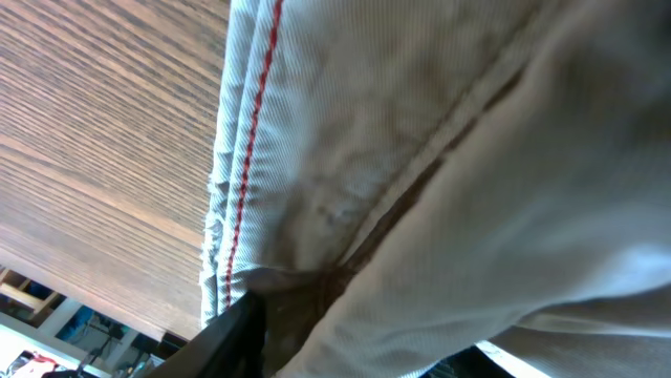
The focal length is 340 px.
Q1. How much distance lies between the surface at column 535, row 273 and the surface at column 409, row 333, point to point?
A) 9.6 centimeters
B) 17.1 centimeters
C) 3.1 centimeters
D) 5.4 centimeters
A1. C

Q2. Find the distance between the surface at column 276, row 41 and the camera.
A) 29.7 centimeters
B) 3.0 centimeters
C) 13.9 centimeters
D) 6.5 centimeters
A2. D

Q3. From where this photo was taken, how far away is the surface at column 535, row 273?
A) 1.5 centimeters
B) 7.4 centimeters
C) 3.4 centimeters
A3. B

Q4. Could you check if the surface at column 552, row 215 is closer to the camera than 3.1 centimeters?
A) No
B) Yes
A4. A

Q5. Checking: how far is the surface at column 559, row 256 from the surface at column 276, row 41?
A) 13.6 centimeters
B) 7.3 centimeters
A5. B

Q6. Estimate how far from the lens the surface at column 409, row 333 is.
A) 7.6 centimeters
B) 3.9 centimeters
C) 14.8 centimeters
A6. A

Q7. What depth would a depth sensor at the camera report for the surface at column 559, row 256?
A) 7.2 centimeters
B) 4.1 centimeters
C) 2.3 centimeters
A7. A

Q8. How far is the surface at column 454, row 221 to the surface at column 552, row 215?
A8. 1.9 centimeters

